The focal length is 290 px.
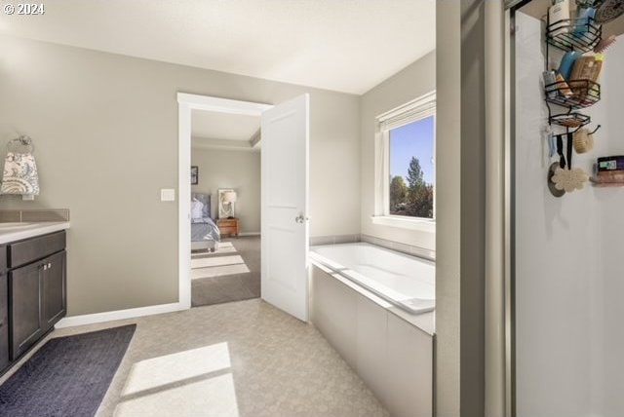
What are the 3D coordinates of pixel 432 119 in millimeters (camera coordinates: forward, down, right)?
(2648, -828, 1118)

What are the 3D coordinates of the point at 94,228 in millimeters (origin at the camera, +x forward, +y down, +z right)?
(2527, 177, -1931)

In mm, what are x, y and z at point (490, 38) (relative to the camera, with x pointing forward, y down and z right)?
(869, -519, 545)

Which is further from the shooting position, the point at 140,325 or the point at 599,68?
the point at 140,325

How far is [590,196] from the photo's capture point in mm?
1042

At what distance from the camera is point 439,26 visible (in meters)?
1.07

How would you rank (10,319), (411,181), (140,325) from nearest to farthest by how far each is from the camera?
(10,319)
(140,325)
(411,181)

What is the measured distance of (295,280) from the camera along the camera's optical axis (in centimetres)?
261

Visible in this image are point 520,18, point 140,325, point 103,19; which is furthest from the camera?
point 140,325

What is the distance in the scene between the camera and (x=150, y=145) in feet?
8.81

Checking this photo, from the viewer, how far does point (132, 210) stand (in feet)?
8.67

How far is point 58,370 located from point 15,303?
49 centimetres

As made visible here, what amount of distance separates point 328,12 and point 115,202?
238cm

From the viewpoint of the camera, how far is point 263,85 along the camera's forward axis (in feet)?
10.2

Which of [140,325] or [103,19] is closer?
[103,19]

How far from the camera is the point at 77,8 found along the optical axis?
6.40ft

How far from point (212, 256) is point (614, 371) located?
5116 mm

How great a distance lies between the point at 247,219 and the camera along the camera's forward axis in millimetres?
8125

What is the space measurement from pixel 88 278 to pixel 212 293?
116 centimetres

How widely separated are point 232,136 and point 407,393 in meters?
6.74

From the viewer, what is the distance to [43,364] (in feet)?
6.11

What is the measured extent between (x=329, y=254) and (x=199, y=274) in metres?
2.08

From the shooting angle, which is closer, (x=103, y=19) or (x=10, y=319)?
(x=10, y=319)
